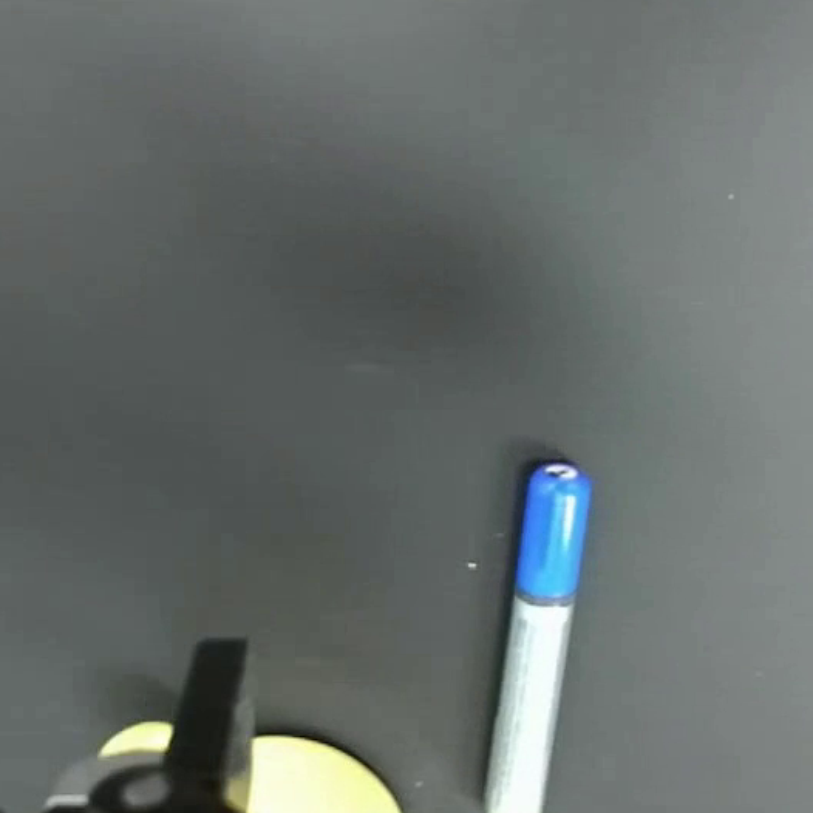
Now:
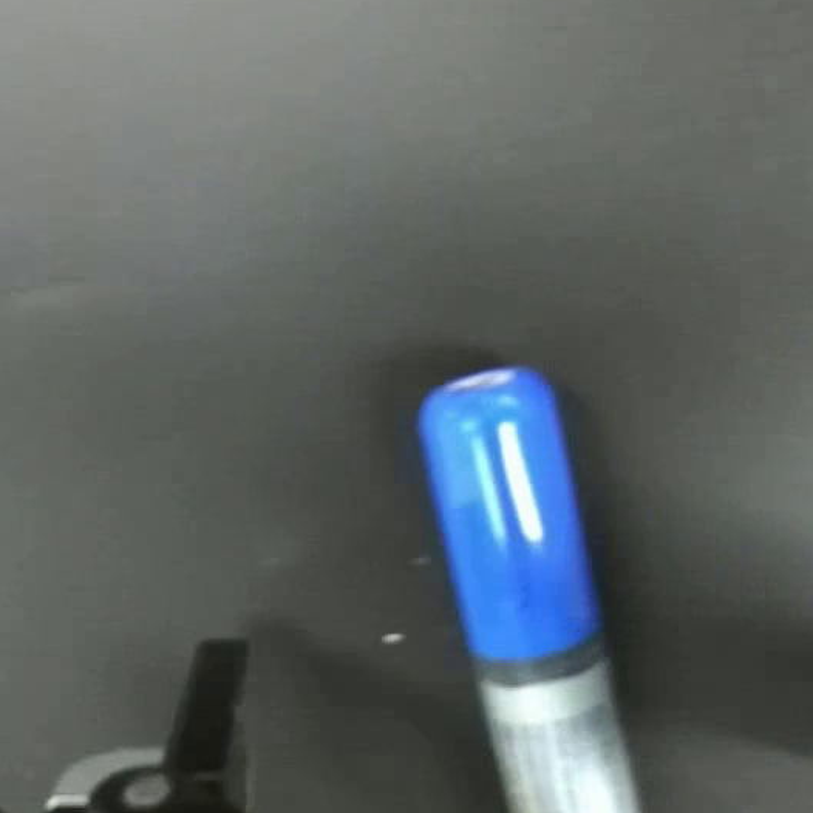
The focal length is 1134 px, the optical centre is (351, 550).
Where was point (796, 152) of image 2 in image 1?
[724, 412]
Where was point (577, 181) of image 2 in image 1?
[633, 395]
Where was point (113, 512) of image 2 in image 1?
[361, 472]
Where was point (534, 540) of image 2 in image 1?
[566, 544]
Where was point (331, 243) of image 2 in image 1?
[517, 386]
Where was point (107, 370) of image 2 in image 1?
[387, 407]
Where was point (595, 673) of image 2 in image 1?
[569, 606]
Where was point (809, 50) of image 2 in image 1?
[743, 375]
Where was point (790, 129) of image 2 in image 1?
[725, 402]
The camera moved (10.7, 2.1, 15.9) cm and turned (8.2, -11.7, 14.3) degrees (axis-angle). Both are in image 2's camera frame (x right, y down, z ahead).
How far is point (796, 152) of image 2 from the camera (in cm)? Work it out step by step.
Same point in image 1: (724, 412)
Lens distortion: small
With the camera's turn undone = (724, 412) rotated by (-8.2, 11.7, -14.3) degrees = (963, 444)
Parallax in y = 444 − 152 = 292 px
Pixels from centre = 444 − 550 = -106 px
Depth = (focal length × move down − pixels from centre × move ahead) / parallax = (1134 × 2.1 − (-106) × 15.9) / 292 = (2381.4 − (-1685.4)) / 292 = 4066.8 / 292 = 13.9 cm
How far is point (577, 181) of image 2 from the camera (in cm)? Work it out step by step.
Same point in image 1: (633, 395)
Lens distortion: small
With the camera's turn undone = (633, 395) rotated by (-8.2, 11.7, -14.3) degrees = (857, 454)
Parallax in x = 857 − 577 = 280 px
Pixels from centre = 857 − 351 = 506 px
Depth = (focal length × move right − pixels from centre × move ahead) / parallax = (1134 × 10.7 − 506 × 15.9) / 280 = (12133.8 − 8045.4) / 280 = 4088.4 / 280 = 14.6 cm
